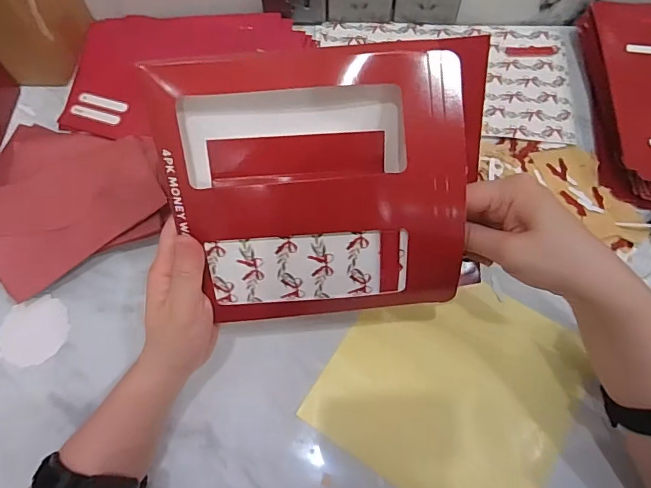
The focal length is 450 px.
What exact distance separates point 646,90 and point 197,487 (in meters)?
0.631

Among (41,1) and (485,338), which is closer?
(485,338)

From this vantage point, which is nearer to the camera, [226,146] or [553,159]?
[226,146]

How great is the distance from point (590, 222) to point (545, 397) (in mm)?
193

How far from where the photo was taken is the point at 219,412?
40.9 centimetres

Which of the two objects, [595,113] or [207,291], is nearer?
[207,291]

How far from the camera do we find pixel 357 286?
344 mm

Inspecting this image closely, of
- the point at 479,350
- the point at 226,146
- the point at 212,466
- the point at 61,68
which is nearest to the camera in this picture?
the point at 226,146

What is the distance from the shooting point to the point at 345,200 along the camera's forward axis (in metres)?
0.335

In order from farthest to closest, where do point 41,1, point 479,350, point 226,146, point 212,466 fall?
1. point 41,1
2. point 479,350
3. point 212,466
4. point 226,146

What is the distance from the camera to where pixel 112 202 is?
468mm

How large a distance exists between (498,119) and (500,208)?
27.5 cm

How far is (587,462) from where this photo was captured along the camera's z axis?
15.70 inches

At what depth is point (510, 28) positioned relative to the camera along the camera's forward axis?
1.959 ft

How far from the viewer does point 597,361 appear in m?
0.336

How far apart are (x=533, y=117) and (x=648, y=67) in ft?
0.465

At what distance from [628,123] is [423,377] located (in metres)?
0.361

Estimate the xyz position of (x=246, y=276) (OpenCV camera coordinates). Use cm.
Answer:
(-5.9, 2.4, 33.6)

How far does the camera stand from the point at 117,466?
0.337 meters

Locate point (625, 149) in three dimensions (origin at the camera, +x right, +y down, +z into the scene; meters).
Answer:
(0.328, -0.104, 0.489)

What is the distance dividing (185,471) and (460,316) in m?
0.295

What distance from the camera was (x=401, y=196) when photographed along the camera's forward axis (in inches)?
12.94

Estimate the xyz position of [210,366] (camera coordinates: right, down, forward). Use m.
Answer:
(-0.109, 0.117, 0.426)
